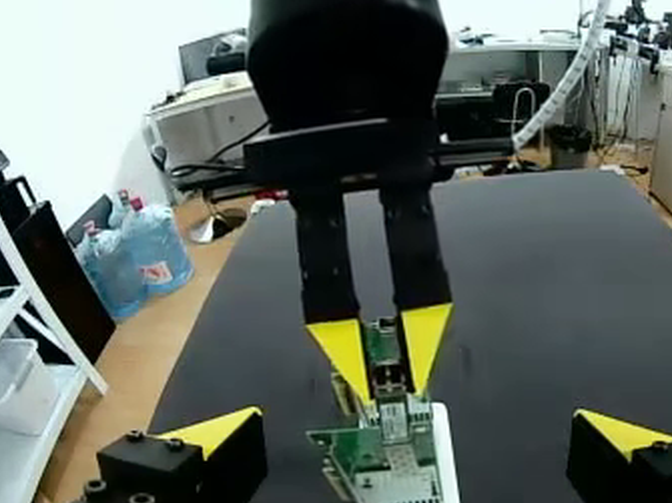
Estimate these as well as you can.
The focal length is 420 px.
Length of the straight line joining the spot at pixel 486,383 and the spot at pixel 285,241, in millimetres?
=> 398
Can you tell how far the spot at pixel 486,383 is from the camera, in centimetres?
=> 37.1
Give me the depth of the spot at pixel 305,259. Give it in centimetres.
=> 17.4
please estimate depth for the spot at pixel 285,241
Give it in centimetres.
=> 67.0
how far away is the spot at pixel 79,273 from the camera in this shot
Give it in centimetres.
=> 167.8
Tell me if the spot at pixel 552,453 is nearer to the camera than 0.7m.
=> Yes
